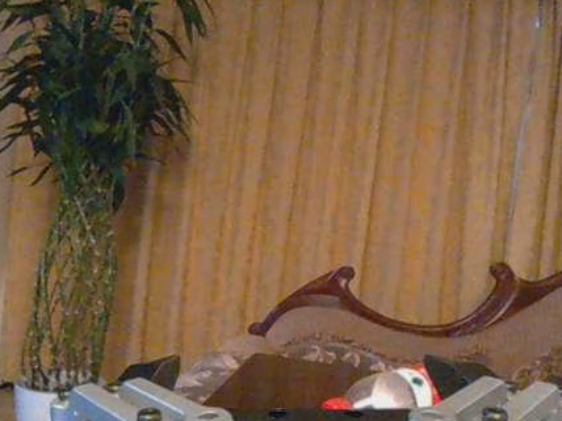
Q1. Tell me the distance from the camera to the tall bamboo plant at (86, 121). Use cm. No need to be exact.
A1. 186 cm

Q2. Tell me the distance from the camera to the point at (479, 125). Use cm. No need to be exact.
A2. 239 cm

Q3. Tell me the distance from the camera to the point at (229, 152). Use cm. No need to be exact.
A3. 257 cm

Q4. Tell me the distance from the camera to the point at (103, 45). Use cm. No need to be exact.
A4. 187 cm

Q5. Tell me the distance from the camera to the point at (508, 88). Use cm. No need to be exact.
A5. 239 cm

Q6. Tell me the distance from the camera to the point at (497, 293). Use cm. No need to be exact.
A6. 187 cm

